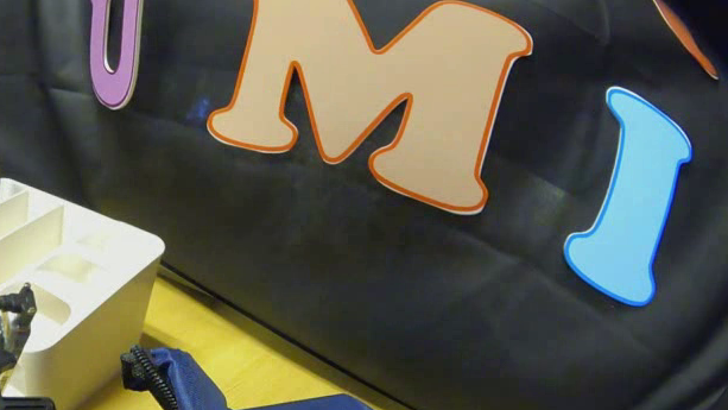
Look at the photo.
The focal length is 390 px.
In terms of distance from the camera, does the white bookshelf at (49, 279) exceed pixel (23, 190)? Nope
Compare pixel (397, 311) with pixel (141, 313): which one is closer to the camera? Pixel (141, 313) is closer to the camera.
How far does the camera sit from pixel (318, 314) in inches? 22.3 inches from the camera.
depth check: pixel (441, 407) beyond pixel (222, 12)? Yep
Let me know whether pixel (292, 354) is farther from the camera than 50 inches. Nope
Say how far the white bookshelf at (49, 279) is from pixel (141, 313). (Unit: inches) Roughly 5.4 inches in a straight line.
